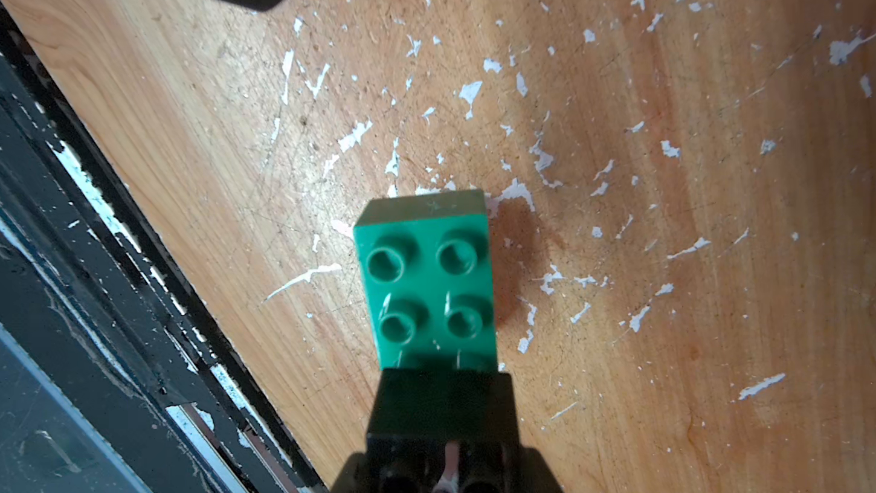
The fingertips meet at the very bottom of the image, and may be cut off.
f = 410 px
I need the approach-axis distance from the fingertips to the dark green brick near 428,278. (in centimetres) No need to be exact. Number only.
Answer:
2
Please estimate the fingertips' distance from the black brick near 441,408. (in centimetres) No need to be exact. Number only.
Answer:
2
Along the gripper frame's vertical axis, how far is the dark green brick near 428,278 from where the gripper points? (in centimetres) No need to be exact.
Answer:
4 up
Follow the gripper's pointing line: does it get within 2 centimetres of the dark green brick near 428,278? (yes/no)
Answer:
No
